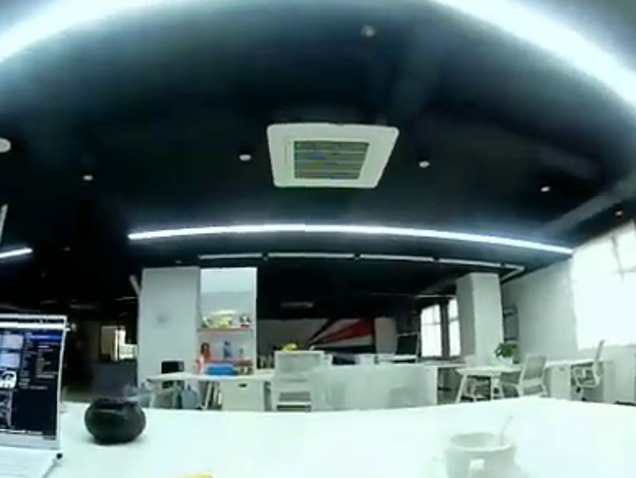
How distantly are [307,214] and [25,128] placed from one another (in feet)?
9.967

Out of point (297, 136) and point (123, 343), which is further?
point (123, 343)

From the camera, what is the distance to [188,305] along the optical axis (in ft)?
16.858

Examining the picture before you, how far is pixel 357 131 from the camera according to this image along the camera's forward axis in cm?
240.9

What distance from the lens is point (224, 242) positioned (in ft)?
15.269

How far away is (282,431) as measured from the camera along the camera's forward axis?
28.20 inches

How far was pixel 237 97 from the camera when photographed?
86.72 inches

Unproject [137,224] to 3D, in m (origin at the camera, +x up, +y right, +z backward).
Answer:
(0.272, -2.150, -3.793)

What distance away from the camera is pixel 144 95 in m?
2.018

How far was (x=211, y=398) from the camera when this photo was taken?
4179mm

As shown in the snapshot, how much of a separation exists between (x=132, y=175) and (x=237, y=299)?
2.025 m

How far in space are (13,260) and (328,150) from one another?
5016 mm

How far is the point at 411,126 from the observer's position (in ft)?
8.353

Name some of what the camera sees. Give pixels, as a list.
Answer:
- thin spoon handle [503, 431]

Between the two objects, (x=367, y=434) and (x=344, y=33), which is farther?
(x=344, y=33)

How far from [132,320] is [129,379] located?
0.982 metres

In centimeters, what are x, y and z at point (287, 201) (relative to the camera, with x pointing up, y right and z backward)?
(40.2, -31.1, -365.4)

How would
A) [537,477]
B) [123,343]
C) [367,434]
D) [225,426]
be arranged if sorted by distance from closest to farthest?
[537,477]
[367,434]
[225,426]
[123,343]
